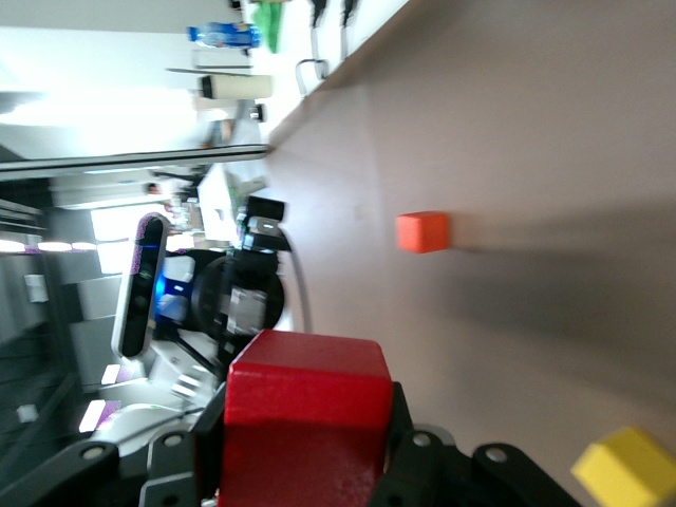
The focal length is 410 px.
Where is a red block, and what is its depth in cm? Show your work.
Pixel: (308, 398)
Edge pixels: (225, 417), (387, 428)
Apparent size = √((387 - 225)² + (428 - 417)²) = 162 px
Physical size ≈ 5.0 cm
Depth = focal length · physical size / apparent size = 410 · 5.0 / 162 = 12.7 cm
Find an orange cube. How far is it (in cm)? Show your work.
Pixel: (424, 232)
Edge pixels: (397, 232), (449, 232)
Apparent size = 449 - 397 = 52 px
Physical size ≈ 7.2 cm
Depth = focal length · physical size / apparent size = 410 · 7.2 / 52 = 56.8 cm
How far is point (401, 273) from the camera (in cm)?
68.1
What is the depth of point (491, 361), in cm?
51.3
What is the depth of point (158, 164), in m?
1.22
